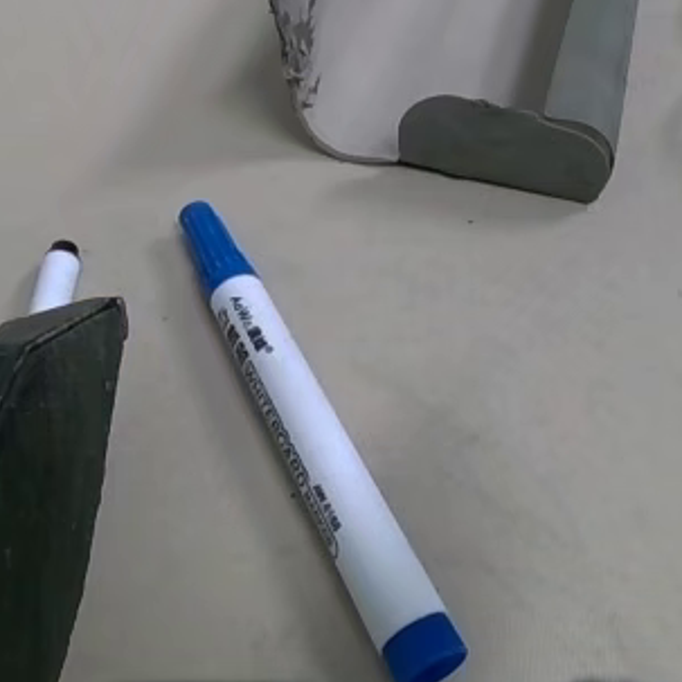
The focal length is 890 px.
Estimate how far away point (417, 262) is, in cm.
19.1
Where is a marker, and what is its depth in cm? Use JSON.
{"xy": [404, 611], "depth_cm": 12.7}
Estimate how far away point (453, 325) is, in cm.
17.8
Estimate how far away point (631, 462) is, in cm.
15.5
